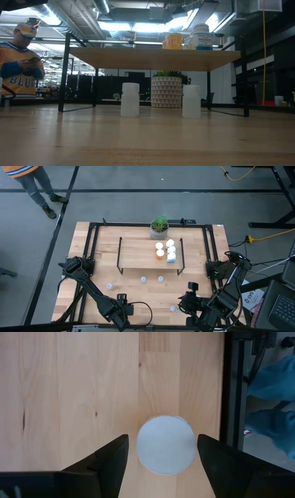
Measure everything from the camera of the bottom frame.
Break down the path from the hand to the white cap at (166, 452) into its three gripper-frame parts. In centimeters, please.

Right 0.2 cm, down 0.7 cm and back 0.3 cm

